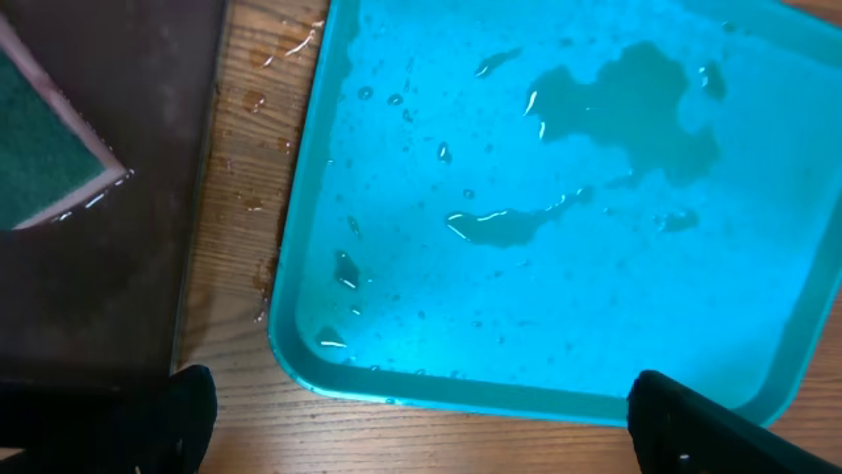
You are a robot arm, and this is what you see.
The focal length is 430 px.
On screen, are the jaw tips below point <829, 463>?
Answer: no
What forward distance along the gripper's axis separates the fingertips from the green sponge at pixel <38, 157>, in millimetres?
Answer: 117
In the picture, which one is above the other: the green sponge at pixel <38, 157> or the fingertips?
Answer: the green sponge at pixel <38, 157>
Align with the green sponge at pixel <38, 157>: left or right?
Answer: left
